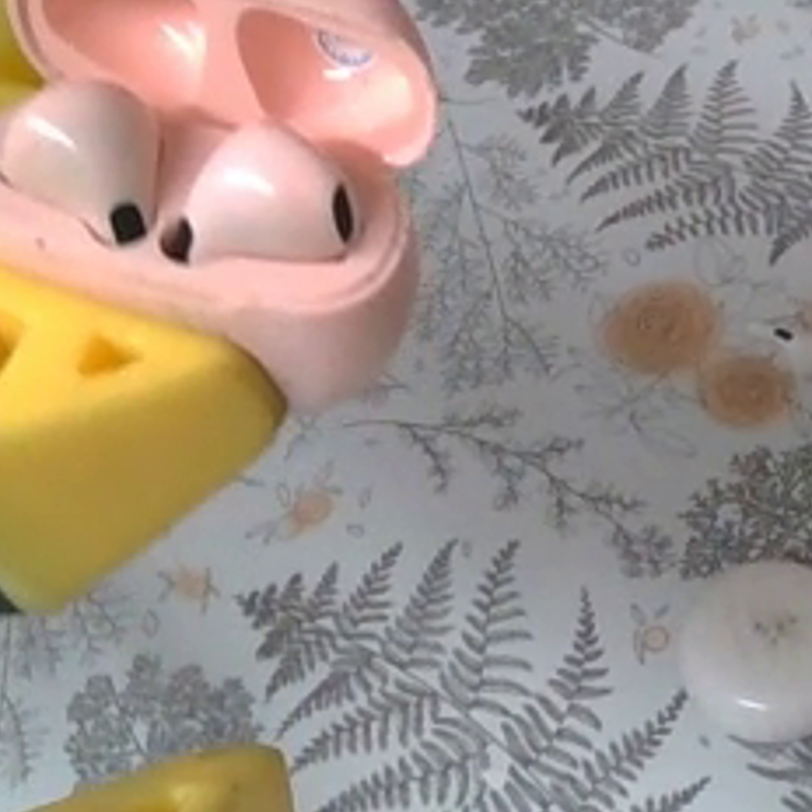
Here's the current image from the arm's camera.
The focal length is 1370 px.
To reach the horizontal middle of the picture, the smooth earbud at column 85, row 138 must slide right.
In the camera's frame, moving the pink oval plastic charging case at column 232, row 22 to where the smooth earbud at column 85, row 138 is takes 0.5 inches to the left, 0.5 inches down and 0.3 inches back.
